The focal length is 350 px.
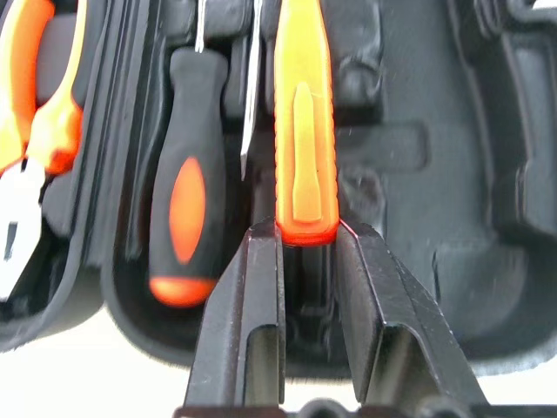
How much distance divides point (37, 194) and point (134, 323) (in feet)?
0.216

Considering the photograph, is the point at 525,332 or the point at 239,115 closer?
the point at 525,332

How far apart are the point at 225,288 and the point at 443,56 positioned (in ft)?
0.390

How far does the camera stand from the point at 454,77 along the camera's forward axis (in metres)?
0.125

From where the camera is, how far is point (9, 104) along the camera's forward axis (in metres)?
0.138

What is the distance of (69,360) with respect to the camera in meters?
0.135

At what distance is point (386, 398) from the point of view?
0.213ft

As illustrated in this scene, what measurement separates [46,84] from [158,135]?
65 mm

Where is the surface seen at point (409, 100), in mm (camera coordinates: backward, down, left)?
(-127, -41, -48)

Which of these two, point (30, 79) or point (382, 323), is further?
point (30, 79)

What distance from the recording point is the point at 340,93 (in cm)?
11.9

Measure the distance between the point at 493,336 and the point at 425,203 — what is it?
4.5 cm

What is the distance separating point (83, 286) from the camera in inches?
4.57

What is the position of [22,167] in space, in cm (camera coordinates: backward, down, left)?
(-13.2, -1.7, 10.0)

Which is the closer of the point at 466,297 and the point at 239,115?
the point at 466,297

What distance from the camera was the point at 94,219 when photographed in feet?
0.387

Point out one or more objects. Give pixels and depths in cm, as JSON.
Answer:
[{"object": "orange utility knife", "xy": [303, 130], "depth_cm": 9.3}]

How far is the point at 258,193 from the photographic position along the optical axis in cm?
12.2
